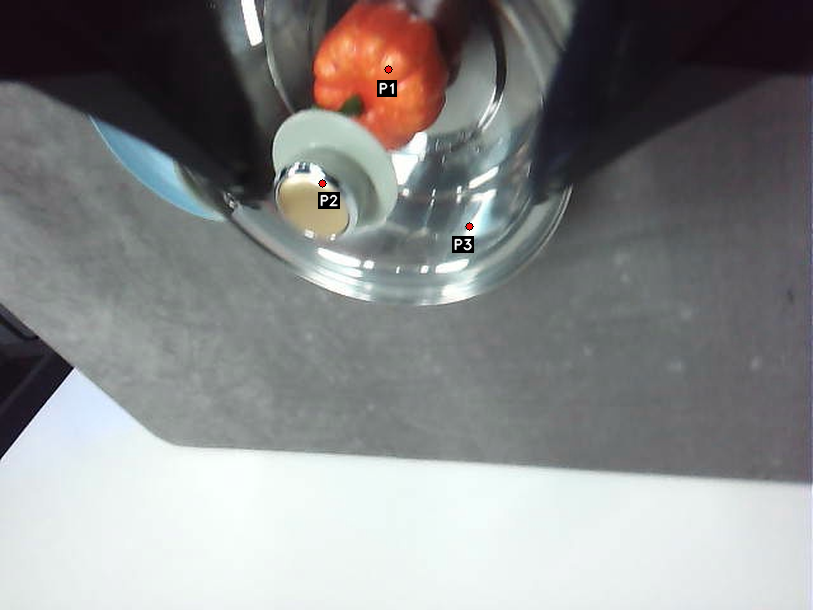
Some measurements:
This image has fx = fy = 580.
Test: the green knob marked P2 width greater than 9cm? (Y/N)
N
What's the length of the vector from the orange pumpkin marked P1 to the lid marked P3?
The orange pumpkin marked P1 and the lid marked P3 are 11.1cm apart.
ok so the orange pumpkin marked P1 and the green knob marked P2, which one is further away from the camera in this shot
Checking the orange pumpkin marked P1 against the green knob marked P2, the farther from the camera turns out to be the orange pumpkin.
